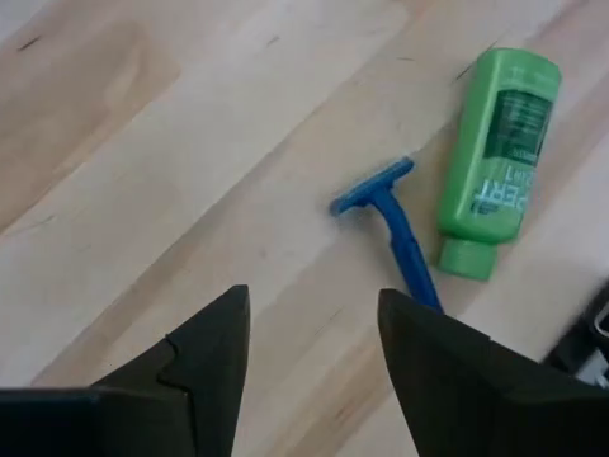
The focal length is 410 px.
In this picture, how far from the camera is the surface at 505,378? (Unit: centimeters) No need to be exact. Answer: The depth is 6cm.
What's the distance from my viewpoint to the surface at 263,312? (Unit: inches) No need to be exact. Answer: Estimated at 7in.
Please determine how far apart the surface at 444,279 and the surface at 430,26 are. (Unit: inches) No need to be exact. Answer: Somewhere around 5in.
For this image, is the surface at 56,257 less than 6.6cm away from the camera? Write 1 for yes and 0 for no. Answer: 0
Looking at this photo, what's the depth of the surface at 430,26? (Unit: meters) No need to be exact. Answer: Roughly 0.19m.
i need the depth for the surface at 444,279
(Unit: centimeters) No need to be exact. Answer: Looks like 21cm.
